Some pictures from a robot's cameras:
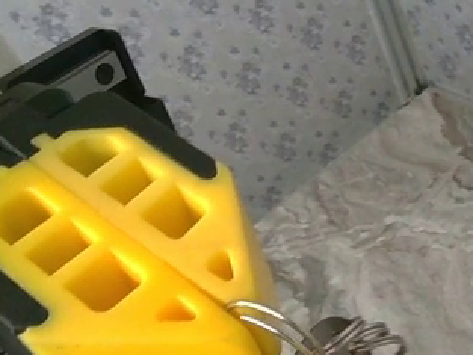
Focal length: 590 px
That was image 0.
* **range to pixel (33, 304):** 10.6 centimetres
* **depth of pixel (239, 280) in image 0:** 10.8 centimetres
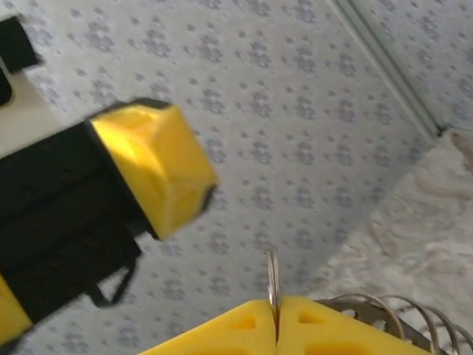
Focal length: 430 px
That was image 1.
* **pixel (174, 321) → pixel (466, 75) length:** 67.0 centimetres
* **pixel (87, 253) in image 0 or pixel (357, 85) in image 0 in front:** Pixel (87, 253) in image 0
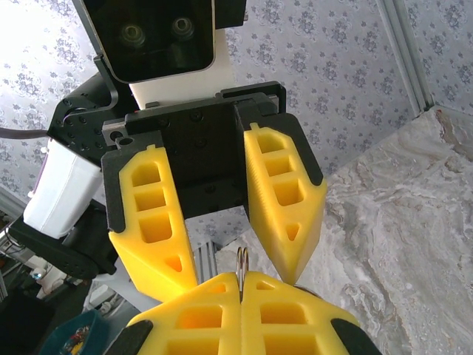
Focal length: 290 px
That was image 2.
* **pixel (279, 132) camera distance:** 12.9 centimetres
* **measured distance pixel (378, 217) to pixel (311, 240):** 56.9 centimetres
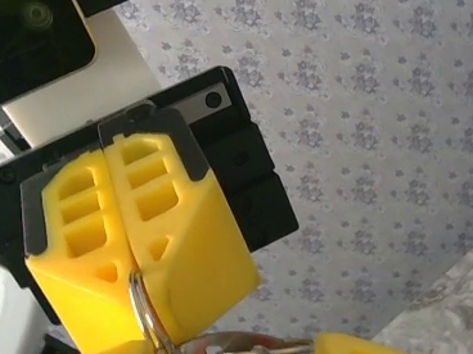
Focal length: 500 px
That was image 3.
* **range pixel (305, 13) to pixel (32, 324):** 56.2 centimetres
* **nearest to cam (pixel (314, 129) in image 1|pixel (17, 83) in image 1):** Pixel (17, 83) in image 1
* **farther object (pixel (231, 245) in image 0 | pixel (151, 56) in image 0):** Pixel (151, 56) in image 0
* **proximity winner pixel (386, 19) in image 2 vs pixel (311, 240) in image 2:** Pixel (311, 240) in image 2
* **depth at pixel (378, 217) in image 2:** 60.8 centimetres
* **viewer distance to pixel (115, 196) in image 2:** 10.9 centimetres
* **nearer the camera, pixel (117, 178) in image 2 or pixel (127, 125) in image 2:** Pixel (117, 178) in image 2
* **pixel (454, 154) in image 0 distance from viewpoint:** 76.0 centimetres
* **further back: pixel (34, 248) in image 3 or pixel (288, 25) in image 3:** Pixel (288, 25) in image 3
